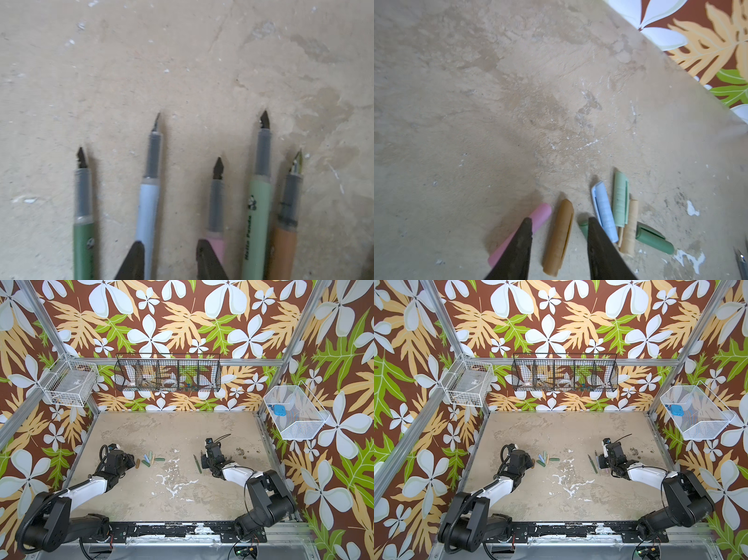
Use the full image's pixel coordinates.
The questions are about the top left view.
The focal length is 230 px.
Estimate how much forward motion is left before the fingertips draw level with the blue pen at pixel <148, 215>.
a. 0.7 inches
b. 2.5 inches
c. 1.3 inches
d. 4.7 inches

c.

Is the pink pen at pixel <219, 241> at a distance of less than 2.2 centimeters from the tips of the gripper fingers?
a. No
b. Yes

a.

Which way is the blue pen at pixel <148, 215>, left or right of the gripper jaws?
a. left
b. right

a.

